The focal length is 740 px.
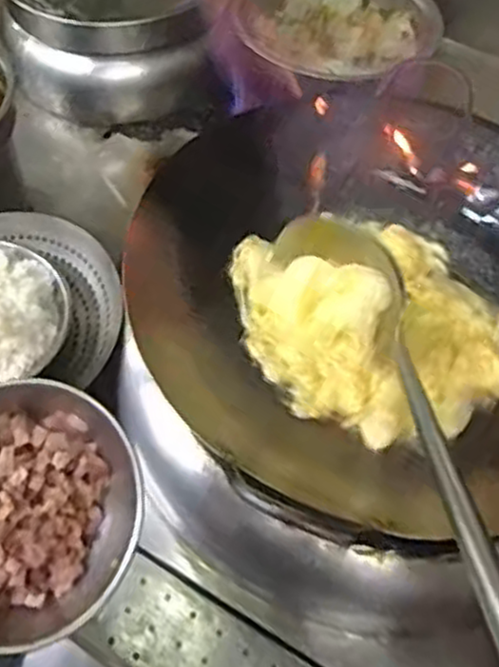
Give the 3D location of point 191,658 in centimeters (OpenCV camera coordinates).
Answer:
(-5.1, 26.0, 69.5)

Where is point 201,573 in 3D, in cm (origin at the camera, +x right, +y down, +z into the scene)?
(-4.7, 21.0, 75.0)

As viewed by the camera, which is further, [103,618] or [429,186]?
[429,186]

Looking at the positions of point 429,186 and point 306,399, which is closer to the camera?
point 306,399

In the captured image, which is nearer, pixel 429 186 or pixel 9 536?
pixel 9 536

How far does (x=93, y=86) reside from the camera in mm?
990

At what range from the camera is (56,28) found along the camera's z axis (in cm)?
89.9

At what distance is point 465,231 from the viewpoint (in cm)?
77.6

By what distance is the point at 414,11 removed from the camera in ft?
3.488

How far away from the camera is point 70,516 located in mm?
481

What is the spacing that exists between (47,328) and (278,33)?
609 mm

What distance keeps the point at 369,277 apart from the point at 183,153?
21.4 cm

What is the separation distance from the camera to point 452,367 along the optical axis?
0.691 m

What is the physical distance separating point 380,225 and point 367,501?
0.282m

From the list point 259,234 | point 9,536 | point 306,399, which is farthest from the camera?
point 259,234

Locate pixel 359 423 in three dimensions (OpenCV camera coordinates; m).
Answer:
(0.092, 0.069, 0.670)

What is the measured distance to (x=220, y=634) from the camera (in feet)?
2.314

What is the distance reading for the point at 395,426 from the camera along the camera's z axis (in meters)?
0.661

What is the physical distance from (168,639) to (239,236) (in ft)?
1.179

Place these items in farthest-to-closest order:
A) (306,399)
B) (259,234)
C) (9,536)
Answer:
(259,234) → (306,399) → (9,536)

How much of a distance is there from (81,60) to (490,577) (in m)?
0.801

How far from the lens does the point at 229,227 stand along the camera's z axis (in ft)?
2.451

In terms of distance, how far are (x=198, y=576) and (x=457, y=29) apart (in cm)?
87.6
